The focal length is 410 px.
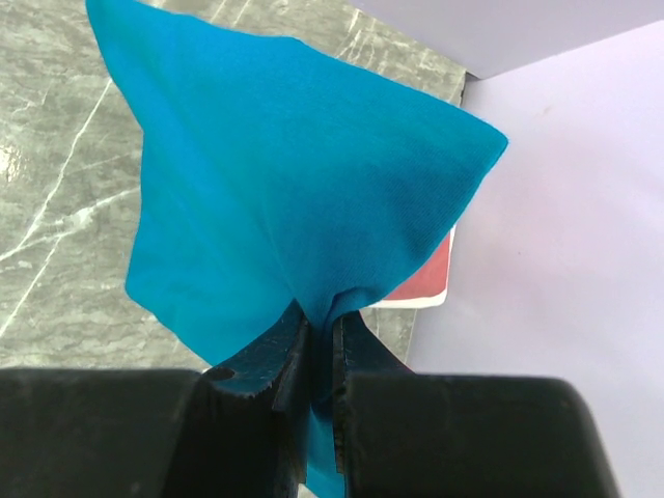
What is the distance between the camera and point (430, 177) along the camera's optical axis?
140 mm

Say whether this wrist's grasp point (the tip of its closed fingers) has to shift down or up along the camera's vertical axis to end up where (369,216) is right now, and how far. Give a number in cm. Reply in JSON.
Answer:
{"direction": "up", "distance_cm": 2.9}

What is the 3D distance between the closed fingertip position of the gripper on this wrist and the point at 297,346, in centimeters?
5.8

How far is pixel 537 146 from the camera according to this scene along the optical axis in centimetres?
44.5

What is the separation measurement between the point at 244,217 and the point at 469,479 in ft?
0.529

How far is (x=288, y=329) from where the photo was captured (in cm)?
10.2

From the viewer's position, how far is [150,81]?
21.9cm

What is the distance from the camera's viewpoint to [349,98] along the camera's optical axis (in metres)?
0.153

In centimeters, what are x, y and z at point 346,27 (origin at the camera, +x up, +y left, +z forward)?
(23.1, -0.6, 42.7)

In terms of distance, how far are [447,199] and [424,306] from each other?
0.370 meters

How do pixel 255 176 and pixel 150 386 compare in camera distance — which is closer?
pixel 150 386

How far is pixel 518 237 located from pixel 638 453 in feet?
0.718

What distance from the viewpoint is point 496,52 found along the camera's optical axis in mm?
467

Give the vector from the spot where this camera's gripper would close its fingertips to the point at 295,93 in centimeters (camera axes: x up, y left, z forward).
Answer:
(7.8, 1.2, 1.0)

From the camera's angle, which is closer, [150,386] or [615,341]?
[150,386]

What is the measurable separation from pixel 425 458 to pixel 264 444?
0.110 feet

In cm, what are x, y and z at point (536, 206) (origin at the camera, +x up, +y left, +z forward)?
(4.2, -20.9, 43.2)

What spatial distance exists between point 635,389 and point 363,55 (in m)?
0.403

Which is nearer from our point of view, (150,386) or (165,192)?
(150,386)

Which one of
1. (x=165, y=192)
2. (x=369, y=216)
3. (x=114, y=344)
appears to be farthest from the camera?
(x=114, y=344)

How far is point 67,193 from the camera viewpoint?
1.064ft

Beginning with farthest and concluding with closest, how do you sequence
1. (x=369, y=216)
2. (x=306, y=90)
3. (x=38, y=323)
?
(x=38, y=323) > (x=306, y=90) > (x=369, y=216)

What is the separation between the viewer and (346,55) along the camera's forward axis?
0.430 m

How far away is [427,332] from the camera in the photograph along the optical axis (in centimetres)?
52.3

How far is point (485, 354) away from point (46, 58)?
489 millimetres

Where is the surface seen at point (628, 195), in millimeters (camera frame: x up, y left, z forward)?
(45, -253, 355)

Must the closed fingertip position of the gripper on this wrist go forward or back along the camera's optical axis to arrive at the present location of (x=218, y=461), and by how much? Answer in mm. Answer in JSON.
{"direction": "back", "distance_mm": 108}
